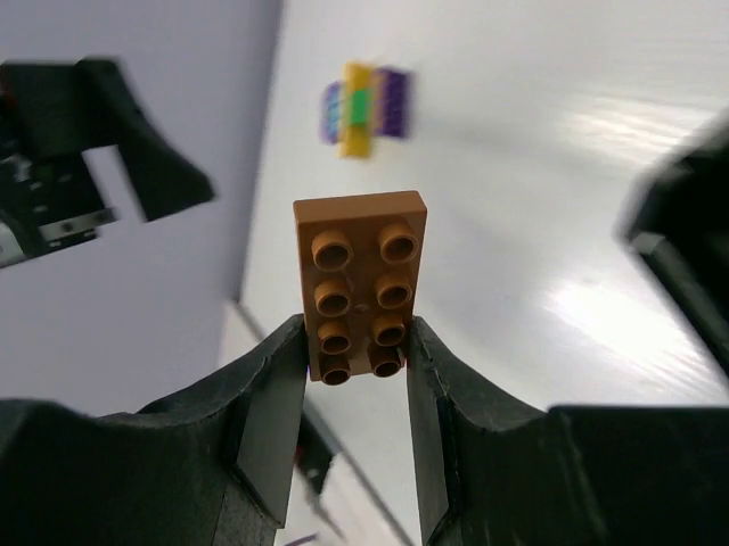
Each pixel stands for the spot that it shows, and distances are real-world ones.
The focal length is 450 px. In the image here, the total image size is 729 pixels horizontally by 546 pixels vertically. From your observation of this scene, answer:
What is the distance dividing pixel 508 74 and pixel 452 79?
0.057m

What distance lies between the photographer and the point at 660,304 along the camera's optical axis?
0.251 metres

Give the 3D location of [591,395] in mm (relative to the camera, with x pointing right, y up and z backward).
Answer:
(141, -81, -286)

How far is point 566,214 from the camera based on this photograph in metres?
0.294

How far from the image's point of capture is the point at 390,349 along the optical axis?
0.137 m

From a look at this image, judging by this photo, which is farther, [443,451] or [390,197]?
[390,197]

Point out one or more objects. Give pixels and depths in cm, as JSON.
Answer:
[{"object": "brown brick", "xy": [361, 286], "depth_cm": 11.8}]

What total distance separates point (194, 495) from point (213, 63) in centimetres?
71.0

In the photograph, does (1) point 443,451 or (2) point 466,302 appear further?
(2) point 466,302

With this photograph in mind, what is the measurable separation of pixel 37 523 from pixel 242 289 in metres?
0.778

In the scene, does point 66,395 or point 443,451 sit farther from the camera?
point 66,395

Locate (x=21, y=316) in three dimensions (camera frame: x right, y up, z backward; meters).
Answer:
(-0.518, -0.068, -0.649)

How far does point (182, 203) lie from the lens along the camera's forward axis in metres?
0.249

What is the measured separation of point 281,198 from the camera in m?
0.639

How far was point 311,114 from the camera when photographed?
1.844ft

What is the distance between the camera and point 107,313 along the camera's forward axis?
2.359 feet

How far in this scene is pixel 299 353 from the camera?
0.412 ft
